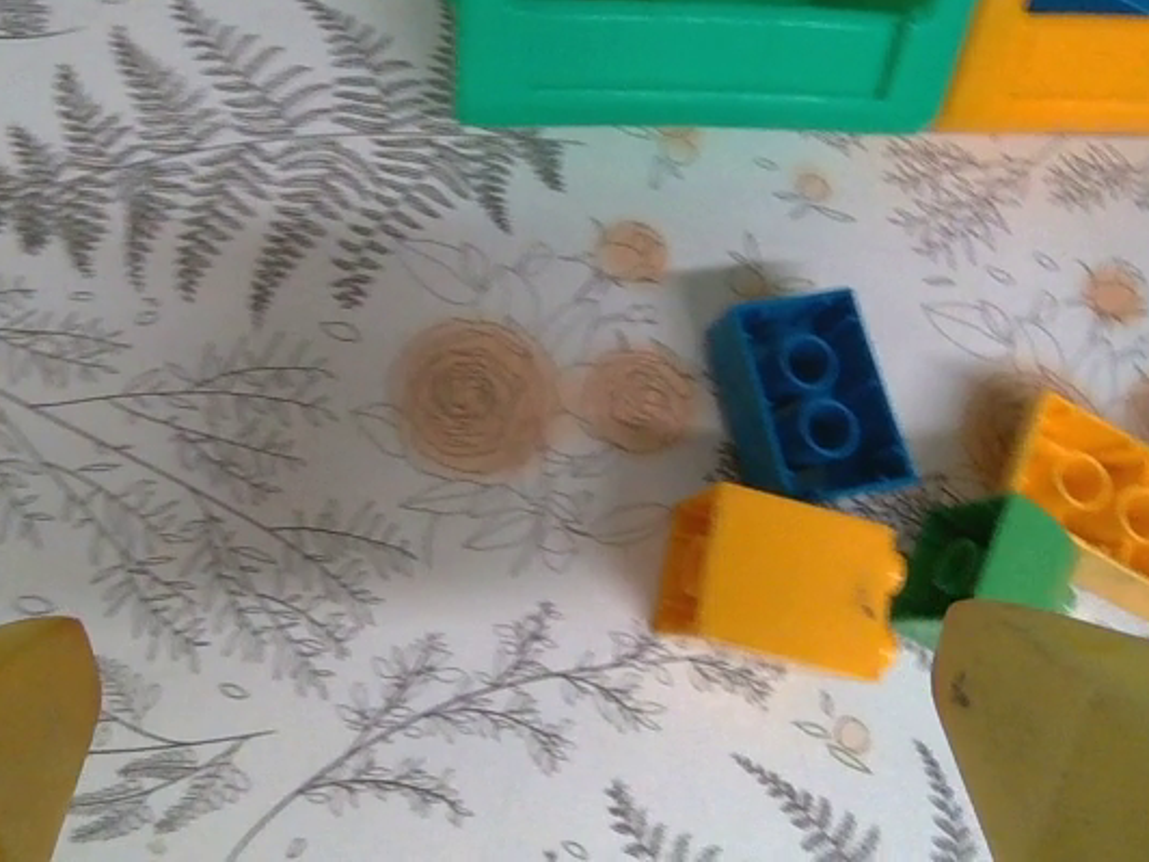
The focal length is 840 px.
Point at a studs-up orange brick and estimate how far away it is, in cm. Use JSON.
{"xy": [1106, 497], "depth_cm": 19.2}
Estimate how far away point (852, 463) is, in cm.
19.3
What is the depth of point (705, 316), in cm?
22.0
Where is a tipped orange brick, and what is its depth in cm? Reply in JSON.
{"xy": [776, 580], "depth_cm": 16.8}
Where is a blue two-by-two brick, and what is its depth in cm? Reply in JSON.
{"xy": [810, 392], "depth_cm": 19.5}
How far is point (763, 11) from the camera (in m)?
0.20
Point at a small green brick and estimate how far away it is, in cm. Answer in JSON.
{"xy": [983, 556], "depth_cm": 17.9}
